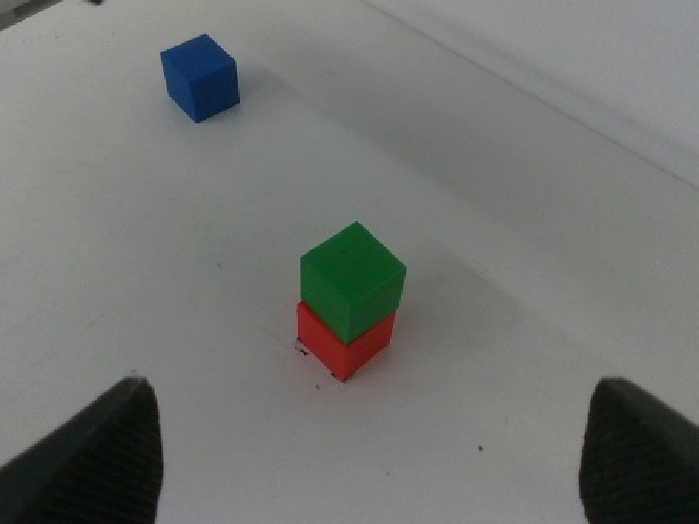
(1) From which side should air be blown at the blue cube at (197, 62) to move it toward the photo's middle, left or right?
Solution: left
(2) Of the green cube at (354, 272) or the blue cube at (197, 62), which would a left-moving sweep hit last?
Solution: the blue cube
(3) Going from the top of the image toward the bottom, which do you get to later: the blue cube at (197, 62) or the green cube at (354, 272)?
Solution: the green cube
(4) Trimming the image upward from its lower edge, which of the blue cube at (197, 62) or the green cube at (354, 272) is the first to be trimmed off?
Solution: the green cube
